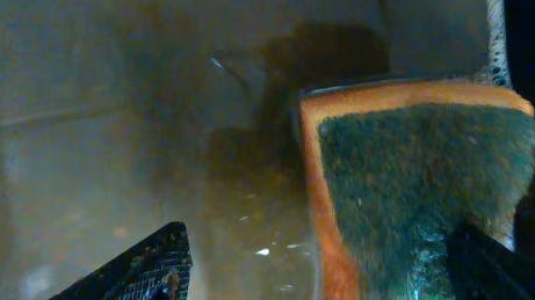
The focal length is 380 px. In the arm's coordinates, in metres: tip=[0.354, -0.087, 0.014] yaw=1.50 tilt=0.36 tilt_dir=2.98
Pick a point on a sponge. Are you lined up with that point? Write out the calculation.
Sponge: at (421, 146)
Going straight down, the gripper lands at: (313, 216)
Gap right in the picture ≈ 0.022 m
Gap up in the picture ≈ 0.028 m
Picture right, in the arm's axes = (cos(yaw), sin(yaw)) = (cos(1.50), sin(1.50)) = (0.071, 0.997)
Picture up, in the arm's axes = (-sin(yaw), cos(yaw)) = (-0.997, 0.071)
Move = gap right × picture right + gap up × picture up = 0.022 × (0.071, 0.997) + 0.028 × (-0.997, 0.071) = (-0.026, 0.024) m
New position = tip + move = (0.354, -0.087) + (-0.026, 0.024) = (0.328, -0.063) m
Length of the move = √((-0.026)² + 0.024²) = 0.035 m
Lined up (within 0.02 m)? 0.035 ≥ 0.02, so no
